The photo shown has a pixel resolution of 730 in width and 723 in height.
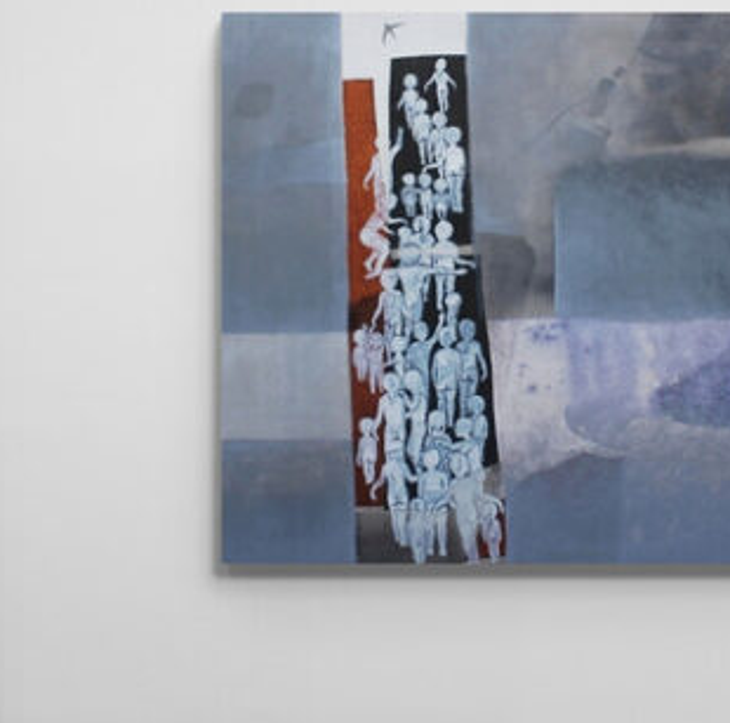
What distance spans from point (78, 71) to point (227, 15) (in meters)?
0.24

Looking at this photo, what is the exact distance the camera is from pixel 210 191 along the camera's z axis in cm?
252

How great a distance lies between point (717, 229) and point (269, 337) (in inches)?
27.6

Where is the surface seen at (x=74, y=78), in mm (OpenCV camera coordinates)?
(-447, -433, 2505)

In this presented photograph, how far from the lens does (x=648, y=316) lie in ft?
8.29

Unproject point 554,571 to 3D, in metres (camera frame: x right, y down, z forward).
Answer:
(0.29, 0.32, 2.54)

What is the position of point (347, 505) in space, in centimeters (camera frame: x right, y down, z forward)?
(-3, 22, 250)

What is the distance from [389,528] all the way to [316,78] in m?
0.69

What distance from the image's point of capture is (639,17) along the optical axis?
2.54 meters

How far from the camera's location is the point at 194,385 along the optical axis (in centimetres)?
251

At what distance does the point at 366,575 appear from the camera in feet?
8.29

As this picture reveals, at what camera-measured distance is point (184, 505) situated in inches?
98.7

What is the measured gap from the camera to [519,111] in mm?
2521

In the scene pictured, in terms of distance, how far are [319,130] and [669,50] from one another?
550 millimetres

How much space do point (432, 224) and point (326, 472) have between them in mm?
409

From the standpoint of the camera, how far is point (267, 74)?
2.50 m

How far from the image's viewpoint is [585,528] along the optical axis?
99.3 inches

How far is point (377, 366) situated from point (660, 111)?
1.90ft
